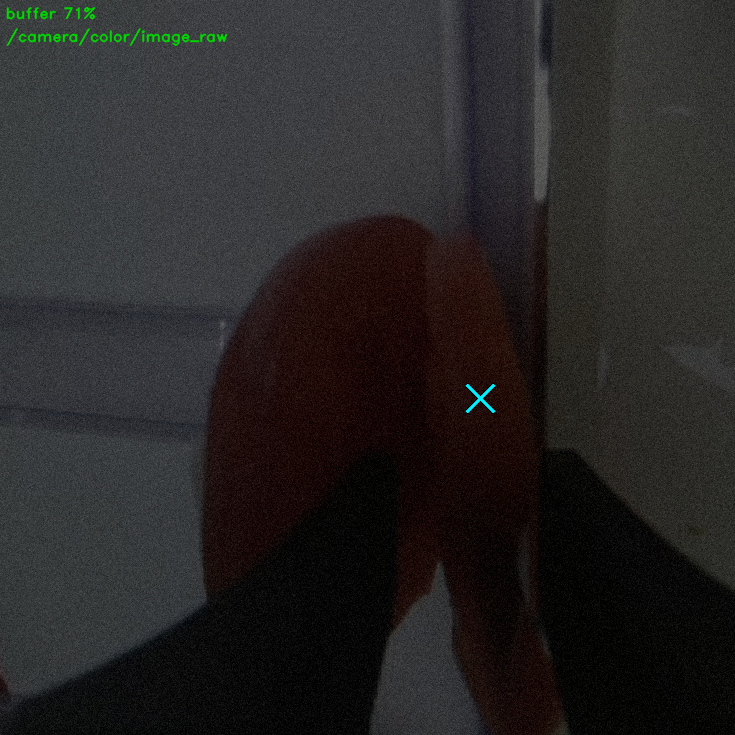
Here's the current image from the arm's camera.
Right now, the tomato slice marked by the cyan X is 3 cm from the gripper tips.
